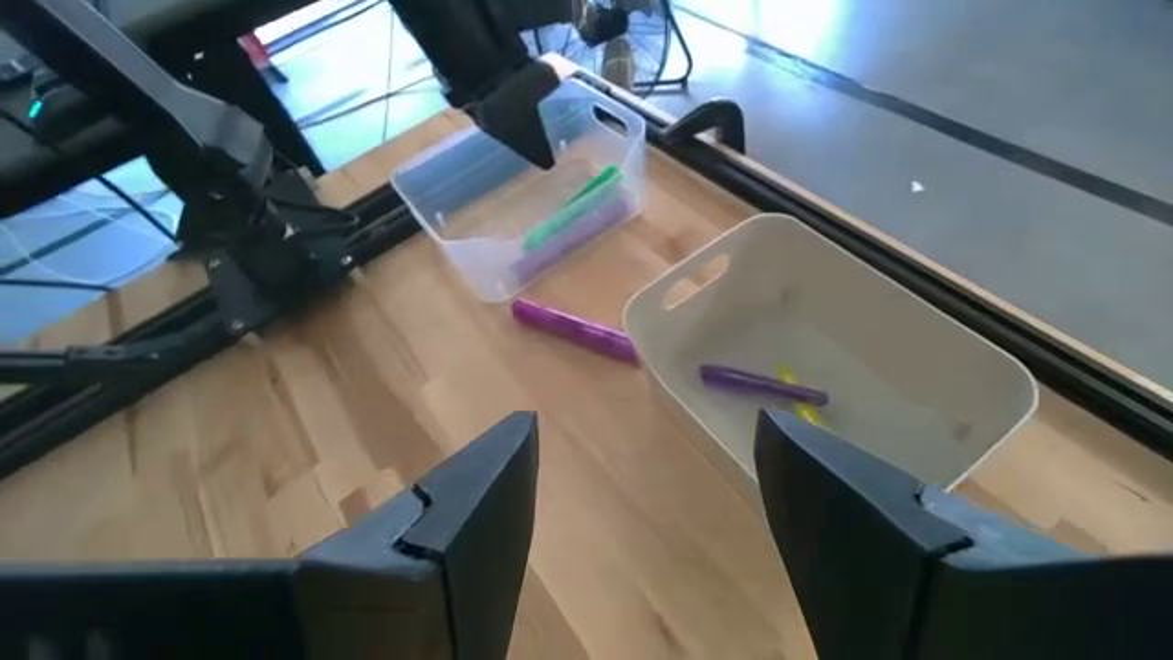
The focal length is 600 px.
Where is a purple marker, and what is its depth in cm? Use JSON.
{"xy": [592, 336], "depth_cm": 45.0}
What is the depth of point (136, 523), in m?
0.437
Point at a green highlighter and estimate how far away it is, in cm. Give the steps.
Position in the image: (576, 208)
Endpoints: (523, 248), (619, 171)
Size in the image = sqrt((619 - 523)^2 + (248 - 171)^2) = 123 px
Physical size ≈ 10.3 cm
Distance from the camera = focal length * physical size / size in the image = 600 * 10.3 / 123 = 50.2 cm
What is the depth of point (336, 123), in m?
2.557
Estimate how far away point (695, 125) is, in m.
0.557
